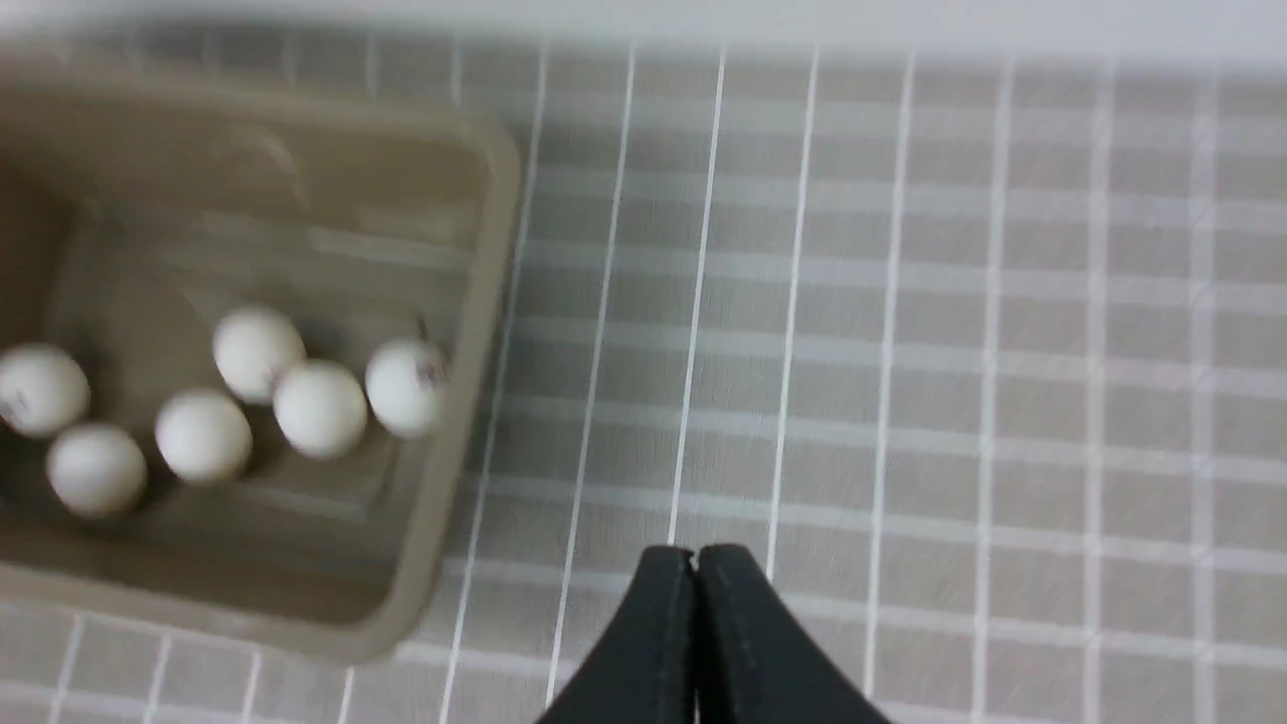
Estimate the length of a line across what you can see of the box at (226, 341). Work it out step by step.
Real size ~ 22.8 cm
Endpoints: (183, 629), (266, 85)
Size in the image = sqrt((266 - 183)**2 + (629 - 85)**2) = 550 px
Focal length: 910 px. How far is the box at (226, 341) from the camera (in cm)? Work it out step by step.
Distance = focal length * real size / size in the image = 910 * 22.8 / 550 = 37.7 cm
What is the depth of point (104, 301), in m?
0.506
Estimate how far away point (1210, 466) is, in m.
0.433
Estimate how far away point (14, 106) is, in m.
0.419
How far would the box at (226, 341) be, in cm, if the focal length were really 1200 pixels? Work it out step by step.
Distance = focal length * real size / size in the image = 1200 * 22.8 / 550 = 49.7 cm
